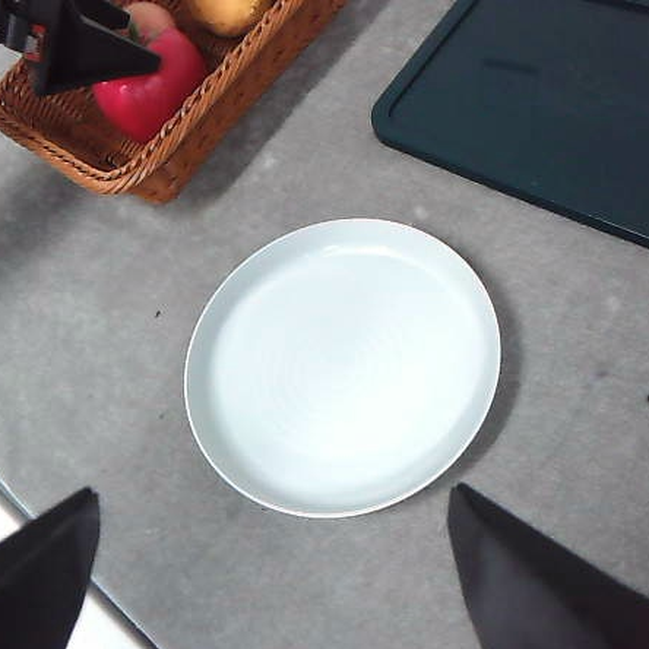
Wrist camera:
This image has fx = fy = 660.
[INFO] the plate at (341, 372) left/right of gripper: Right
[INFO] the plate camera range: 388 mm
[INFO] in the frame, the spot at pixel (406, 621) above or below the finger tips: Below
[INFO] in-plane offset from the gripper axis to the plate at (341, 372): Right 40 mm, then down 81 mm
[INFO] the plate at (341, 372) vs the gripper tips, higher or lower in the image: Higher
